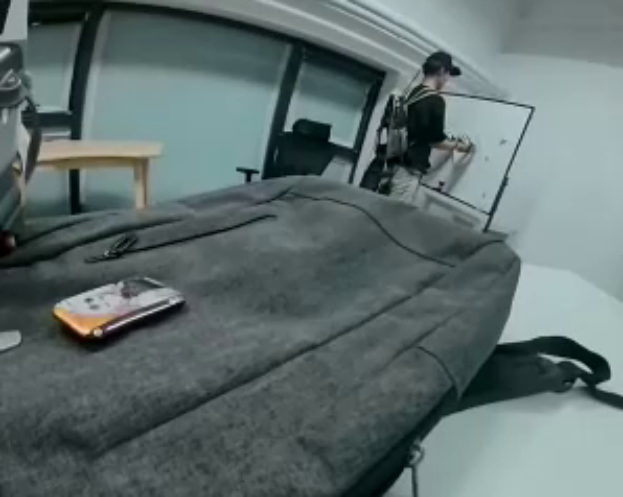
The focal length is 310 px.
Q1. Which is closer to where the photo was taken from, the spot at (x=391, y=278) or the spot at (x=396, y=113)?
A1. The spot at (x=391, y=278).

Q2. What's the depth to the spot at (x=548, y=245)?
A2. ~92.0 in.

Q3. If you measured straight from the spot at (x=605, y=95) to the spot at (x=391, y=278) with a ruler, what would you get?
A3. ~130.3 in.

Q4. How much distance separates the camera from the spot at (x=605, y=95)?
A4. ~78.8 in.

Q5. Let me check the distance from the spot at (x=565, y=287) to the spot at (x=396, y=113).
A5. ~102.9 in.

